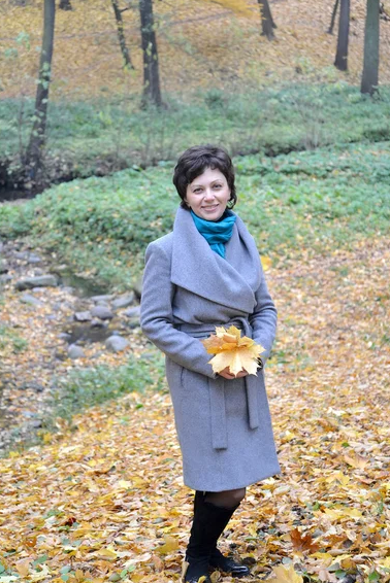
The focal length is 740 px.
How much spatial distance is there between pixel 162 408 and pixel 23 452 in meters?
1.39

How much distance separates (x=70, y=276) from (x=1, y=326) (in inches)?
102

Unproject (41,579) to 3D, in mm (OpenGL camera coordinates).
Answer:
(-712, -1340, -3437)

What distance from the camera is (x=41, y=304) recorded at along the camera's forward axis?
10.9 metres

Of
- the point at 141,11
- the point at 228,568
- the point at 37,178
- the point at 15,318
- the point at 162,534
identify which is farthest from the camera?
the point at 141,11

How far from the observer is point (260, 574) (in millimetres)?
3216

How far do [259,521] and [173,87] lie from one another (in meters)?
18.6

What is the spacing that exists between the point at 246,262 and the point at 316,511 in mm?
1503

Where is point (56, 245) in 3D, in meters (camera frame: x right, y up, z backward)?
(-2.50, 0.83, -13.29)

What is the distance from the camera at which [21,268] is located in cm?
1251

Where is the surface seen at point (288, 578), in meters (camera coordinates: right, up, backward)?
(0.36, -1.10, -2.85)

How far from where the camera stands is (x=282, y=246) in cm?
1204

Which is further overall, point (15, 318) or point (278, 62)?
point (278, 62)

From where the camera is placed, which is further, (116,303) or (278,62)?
(278,62)

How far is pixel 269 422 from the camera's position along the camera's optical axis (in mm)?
2983

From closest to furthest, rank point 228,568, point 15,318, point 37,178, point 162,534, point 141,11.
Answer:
point 228,568 → point 162,534 → point 15,318 → point 37,178 → point 141,11

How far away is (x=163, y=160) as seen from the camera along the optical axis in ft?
56.4

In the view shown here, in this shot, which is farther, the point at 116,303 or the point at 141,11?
the point at 141,11

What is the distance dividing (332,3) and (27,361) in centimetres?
1806

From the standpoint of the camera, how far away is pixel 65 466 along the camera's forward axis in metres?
5.61

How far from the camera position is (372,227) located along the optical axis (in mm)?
12409

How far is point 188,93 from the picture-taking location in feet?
68.4

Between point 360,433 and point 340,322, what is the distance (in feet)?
13.2
